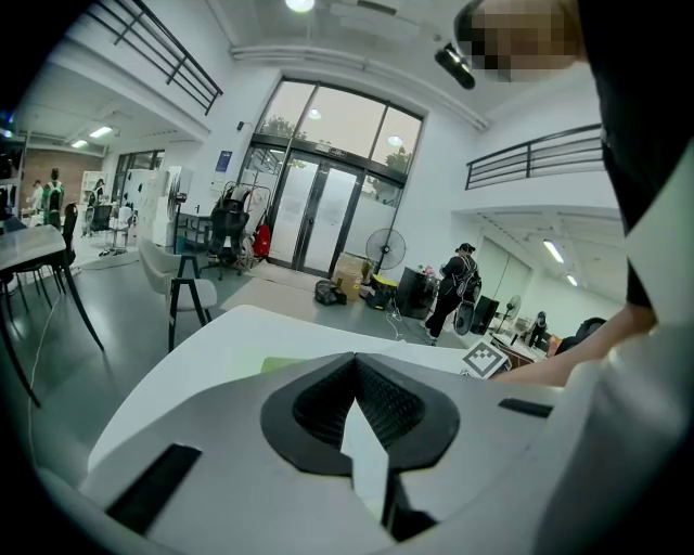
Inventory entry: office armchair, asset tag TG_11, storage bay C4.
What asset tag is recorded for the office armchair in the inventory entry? Asset tag TG_11.
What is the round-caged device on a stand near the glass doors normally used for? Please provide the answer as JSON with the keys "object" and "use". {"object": "fan", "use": "circulating air to cool or ventilate a room"}
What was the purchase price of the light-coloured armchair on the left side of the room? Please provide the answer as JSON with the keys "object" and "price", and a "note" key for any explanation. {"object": "light-coloured armchair", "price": null, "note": "The purchase price cannot be determined from the photo."}
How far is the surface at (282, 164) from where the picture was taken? 279 cm
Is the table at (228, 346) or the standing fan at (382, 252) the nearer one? the table
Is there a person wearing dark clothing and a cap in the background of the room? Yes, a person in dark clothing and a cap is visible in the background.
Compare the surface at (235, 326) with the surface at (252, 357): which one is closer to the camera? the surface at (252, 357)
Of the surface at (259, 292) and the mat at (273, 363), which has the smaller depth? the mat at (273, 363)
